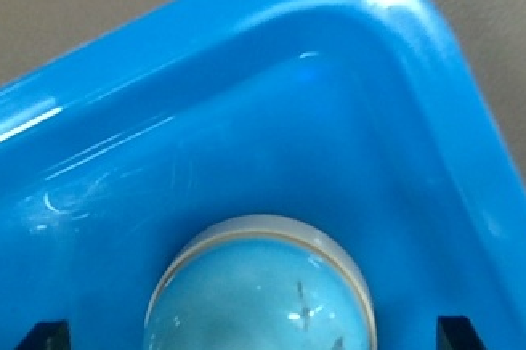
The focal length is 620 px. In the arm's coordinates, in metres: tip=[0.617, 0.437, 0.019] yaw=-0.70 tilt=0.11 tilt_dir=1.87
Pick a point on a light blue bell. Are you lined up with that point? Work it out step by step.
Light blue bell: at (260, 339)
Spot straight below the gripper: (253, 329)
Error right in the picture ≈ 0.004 m
Error up in the picture ≈ 0.005 m
Picture right, in the arm's axes = (cos(yaw), sin(yaw)) = (cos(-0.70), sin(-0.70)) = (0.765, -0.644)
Picture up, in the arm's axes = (-sin(yaw), cos(yaw)) = (0.644, 0.765)
Move = error right · picture right + error up · picture up = 0.004 · (0.765, -0.644) + 0.005 · (0.644, 0.765) = (0.006, 0.001) m
New position = tip + move = (0.617, 0.437) + (0.006, 0.001) = (0.623, 0.438) m
Length of the move = √(0.006² + 0.001²) = 0.006 m
Lined up (within 0.02 m)? 0.006 < 0.02, so yes
